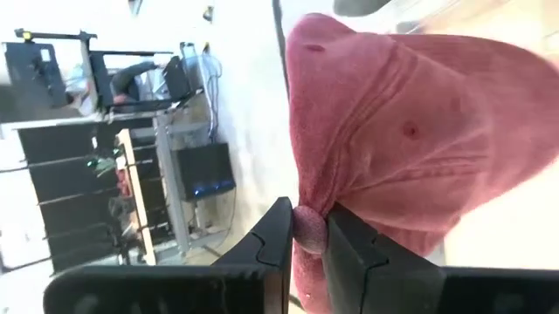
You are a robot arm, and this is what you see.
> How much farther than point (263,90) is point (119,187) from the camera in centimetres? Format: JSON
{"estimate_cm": 59}
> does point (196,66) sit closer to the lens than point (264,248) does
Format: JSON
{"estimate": false}
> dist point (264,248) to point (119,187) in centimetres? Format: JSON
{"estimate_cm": 301}
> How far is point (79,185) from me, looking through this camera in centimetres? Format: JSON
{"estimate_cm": 268}
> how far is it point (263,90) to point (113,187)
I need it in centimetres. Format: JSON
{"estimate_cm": 181}
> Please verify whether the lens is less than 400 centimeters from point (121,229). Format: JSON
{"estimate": true}
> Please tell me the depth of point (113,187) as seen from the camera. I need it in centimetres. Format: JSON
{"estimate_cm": 272}
